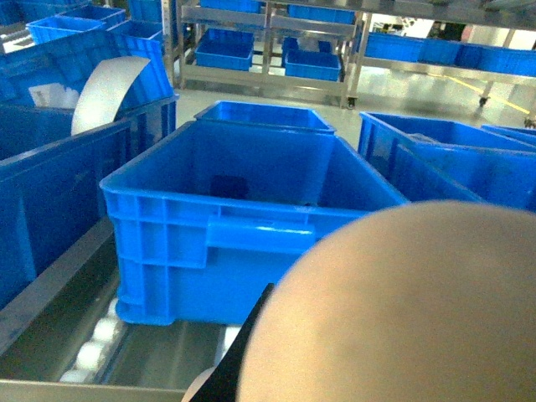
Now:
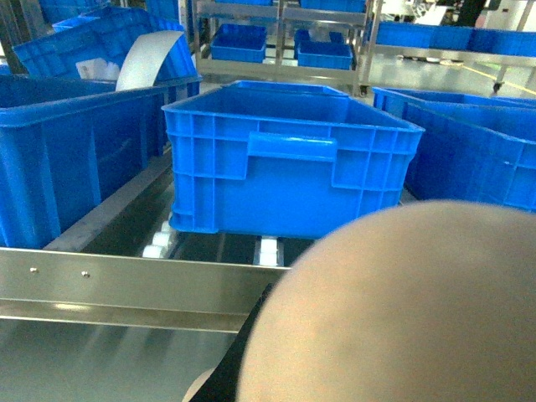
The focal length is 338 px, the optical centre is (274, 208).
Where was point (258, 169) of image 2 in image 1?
[221, 256]
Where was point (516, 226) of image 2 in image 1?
on the gripper
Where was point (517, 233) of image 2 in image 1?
on the gripper
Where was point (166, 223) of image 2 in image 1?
[113, 303]
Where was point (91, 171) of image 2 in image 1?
[21, 244]
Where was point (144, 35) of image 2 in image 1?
[106, 61]
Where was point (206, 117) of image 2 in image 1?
[154, 199]
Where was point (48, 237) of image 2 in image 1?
out of view
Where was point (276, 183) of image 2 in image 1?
[243, 271]
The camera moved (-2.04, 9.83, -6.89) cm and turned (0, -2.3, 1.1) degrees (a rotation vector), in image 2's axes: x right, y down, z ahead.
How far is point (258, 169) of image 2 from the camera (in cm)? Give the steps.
Same point in image 1: (221, 256)
Lens distortion: small
Without the rotation = (221, 256) rotated by (0, 2.3, -1.1) degrees = (236, 257)
Shift in y = 257 - 169 = 88 px
Pixels from centre = 257 - 208 = 49 px
Depth = (focal length * move down - pixels from centre * move ahead) / shift = (338 * 9.83 - 49 * (-6.89)) / 88 = (3322.54 - (-337.61)) / 88 = 3660.15 / 88 = 41.6 cm
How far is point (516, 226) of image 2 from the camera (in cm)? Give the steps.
Same point in image 1: it moves with the camera, so can't triangulate
Estimated depth: about 7.0 cm
